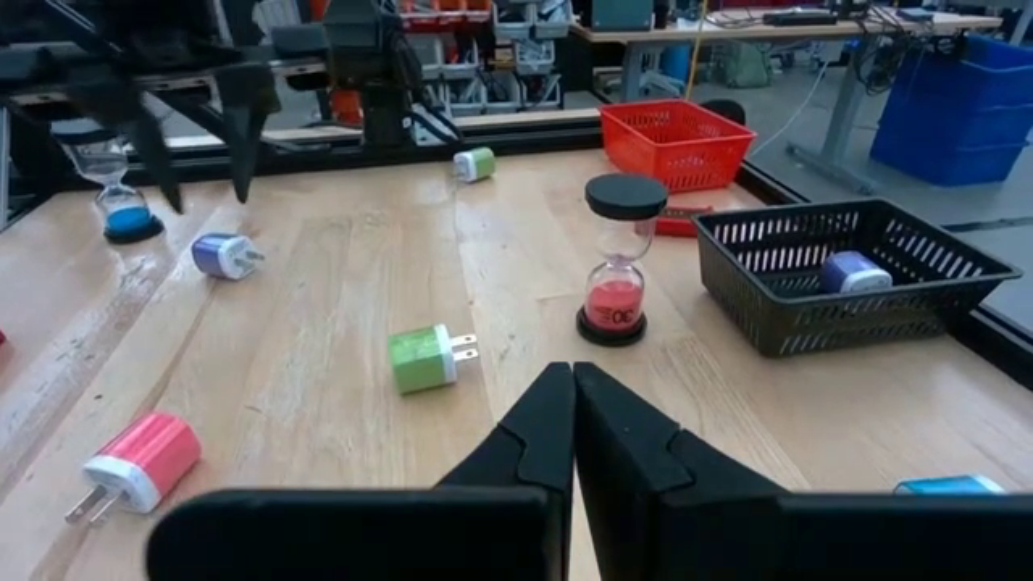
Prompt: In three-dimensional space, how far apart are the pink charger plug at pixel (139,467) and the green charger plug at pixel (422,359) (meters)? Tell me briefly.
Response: Straight line: 0.135 m.

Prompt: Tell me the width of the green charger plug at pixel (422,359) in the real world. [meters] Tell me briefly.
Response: Around 0.034 m, I'd say.

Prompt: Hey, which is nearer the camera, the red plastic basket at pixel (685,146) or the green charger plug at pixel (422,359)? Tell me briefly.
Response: Looks like the green charger plug.

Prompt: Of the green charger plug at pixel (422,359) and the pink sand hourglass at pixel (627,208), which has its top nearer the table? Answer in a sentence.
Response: The green charger plug is less tall.

